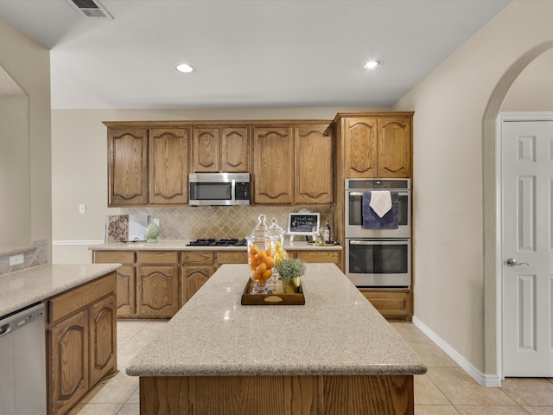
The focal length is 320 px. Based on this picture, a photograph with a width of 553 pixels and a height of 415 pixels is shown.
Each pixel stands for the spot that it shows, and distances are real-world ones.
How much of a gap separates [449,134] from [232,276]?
7.37 ft

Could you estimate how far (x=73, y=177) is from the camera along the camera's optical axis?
4.27 m

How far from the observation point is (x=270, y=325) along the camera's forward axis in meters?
1.27

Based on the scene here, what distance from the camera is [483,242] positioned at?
7.72 ft

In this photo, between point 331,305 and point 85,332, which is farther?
point 85,332

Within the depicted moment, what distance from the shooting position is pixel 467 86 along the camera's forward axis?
2.53m

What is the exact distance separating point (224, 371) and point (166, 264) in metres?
2.97

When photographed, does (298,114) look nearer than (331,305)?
No

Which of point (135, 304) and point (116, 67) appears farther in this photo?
point (135, 304)

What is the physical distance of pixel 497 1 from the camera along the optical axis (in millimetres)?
2020

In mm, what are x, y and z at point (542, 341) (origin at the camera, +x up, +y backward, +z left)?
(-1021, -2416, -2033)

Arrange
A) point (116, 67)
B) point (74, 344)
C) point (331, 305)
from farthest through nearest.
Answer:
1. point (116, 67)
2. point (74, 344)
3. point (331, 305)

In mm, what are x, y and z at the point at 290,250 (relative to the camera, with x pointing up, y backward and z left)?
(-494, -3646, -165)

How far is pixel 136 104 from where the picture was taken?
405 cm

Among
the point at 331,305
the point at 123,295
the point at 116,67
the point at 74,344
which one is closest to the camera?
the point at 331,305

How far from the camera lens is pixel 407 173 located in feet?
11.9

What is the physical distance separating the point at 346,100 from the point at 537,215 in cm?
239

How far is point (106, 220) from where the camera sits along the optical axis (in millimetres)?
4148

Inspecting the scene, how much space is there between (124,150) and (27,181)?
1670 mm

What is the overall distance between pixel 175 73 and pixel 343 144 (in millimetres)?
1917

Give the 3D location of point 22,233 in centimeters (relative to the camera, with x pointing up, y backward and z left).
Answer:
(-20, -237, 191)

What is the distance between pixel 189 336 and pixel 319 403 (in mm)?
507

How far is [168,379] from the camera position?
1030 millimetres
